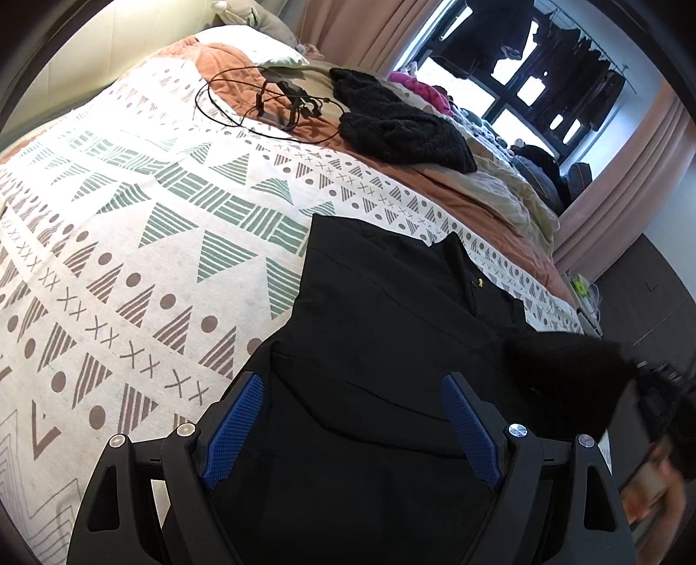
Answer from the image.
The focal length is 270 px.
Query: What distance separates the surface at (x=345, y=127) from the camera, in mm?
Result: Approx. 560 millimeters
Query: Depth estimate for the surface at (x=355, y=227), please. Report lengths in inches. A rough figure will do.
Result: Approx. 14 inches
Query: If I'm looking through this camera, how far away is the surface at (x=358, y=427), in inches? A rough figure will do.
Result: Approx. 8 inches
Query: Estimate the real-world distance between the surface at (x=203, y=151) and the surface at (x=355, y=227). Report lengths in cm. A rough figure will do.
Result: Approx. 28 centimeters
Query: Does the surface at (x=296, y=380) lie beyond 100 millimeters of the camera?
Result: Yes
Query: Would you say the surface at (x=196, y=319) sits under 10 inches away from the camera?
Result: Yes
